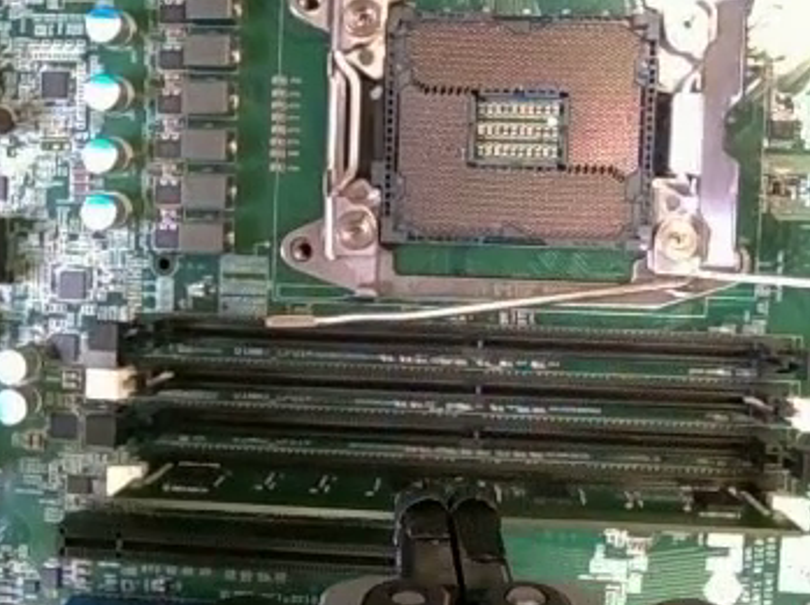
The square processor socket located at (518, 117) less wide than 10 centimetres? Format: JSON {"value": true}
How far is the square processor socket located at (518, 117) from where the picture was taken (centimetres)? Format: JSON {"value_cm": 20.0}
